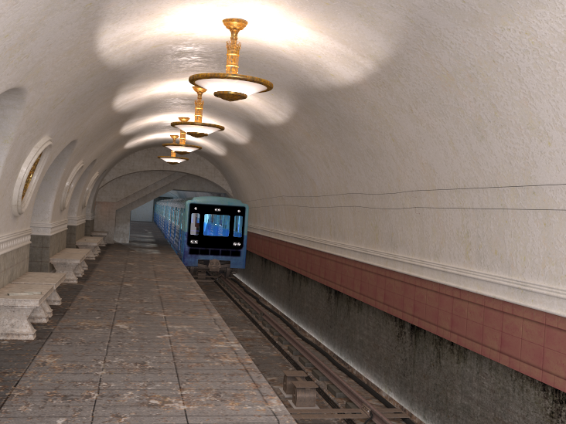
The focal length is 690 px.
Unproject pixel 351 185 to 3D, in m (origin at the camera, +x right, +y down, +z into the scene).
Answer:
(1.21, -0.46, 12.09)

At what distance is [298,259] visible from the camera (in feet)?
55.1

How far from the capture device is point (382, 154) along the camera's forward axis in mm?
10015

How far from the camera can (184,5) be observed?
24.4ft

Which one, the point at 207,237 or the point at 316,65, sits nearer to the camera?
the point at 316,65

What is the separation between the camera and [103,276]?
15920mm

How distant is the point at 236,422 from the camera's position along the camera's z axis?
18.7 feet

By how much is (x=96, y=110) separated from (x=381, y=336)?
242 inches

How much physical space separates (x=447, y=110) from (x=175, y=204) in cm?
2296

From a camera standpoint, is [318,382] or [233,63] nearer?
[233,63]

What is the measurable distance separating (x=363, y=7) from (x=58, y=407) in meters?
4.64

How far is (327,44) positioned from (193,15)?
1.61 m

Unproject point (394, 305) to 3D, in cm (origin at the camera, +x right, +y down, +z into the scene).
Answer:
(170, 142, 1035)

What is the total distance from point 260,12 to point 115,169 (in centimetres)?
1986

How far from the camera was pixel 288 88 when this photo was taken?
11.1m

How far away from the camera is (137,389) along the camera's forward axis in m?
6.54

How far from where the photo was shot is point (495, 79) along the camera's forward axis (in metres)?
6.24

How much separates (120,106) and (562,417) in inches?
381

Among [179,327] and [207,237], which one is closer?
[179,327]

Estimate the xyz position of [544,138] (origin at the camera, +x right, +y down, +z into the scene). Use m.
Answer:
(2.34, -0.66, 6.07)

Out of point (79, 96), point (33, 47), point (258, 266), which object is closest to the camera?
point (33, 47)

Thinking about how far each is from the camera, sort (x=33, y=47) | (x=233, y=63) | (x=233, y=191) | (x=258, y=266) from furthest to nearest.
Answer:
(x=233, y=191) > (x=258, y=266) > (x=233, y=63) > (x=33, y=47)

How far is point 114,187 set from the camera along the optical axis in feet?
90.3
